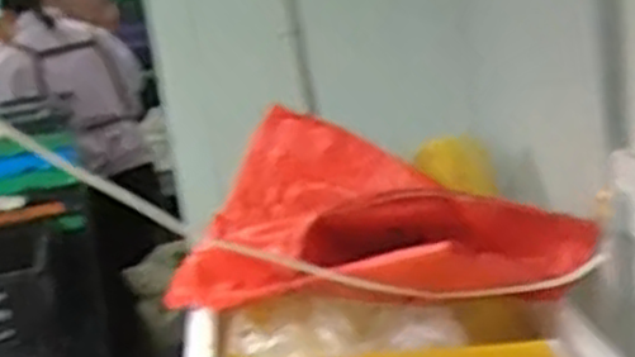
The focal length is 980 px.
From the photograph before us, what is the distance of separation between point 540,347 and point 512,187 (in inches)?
17.50

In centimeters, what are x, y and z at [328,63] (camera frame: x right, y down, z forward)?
(1.8, -17.7, 151.5)

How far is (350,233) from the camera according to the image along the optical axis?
1.084 meters

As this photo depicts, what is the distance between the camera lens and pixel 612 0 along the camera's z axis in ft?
3.192

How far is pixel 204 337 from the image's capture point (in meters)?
1.105

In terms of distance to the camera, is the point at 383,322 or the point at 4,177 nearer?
the point at 383,322

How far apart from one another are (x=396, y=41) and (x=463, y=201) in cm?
56.8

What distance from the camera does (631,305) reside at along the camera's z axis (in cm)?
105.6

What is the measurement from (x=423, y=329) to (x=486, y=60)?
73.1 centimetres

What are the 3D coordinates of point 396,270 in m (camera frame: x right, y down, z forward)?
(0.081, 0.094, 0.998)

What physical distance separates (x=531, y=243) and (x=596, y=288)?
8.9 centimetres

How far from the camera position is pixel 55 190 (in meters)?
2.138

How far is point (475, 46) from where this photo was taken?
1637 millimetres

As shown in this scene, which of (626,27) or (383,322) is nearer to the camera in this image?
(626,27)

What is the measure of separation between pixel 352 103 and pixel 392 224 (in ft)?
1.670

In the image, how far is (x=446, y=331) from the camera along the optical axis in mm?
1048

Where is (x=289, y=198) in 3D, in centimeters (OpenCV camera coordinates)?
(-3.6, 2.6, 128.6)

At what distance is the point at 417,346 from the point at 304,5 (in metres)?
0.586

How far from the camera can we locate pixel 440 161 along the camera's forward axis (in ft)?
4.174

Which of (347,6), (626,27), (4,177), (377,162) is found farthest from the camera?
(4,177)

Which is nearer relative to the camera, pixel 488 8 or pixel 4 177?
pixel 488 8

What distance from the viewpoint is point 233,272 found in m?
1.156

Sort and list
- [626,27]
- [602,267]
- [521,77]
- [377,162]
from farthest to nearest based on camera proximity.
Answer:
[521,77]
[377,162]
[602,267]
[626,27]
